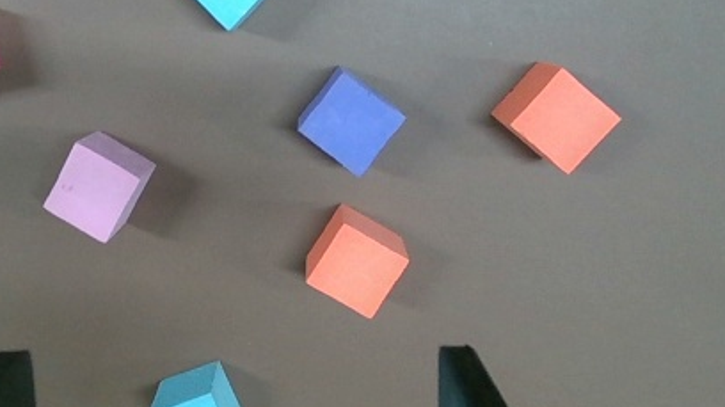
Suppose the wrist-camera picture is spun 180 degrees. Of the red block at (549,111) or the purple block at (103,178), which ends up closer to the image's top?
The purple block.
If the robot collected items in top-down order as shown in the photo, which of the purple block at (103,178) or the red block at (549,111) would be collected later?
The purple block.
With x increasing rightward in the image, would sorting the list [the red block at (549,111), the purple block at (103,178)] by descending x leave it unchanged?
Yes.
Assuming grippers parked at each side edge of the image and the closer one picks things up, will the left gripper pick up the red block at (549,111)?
No.
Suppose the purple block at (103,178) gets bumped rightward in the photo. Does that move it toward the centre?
Yes.
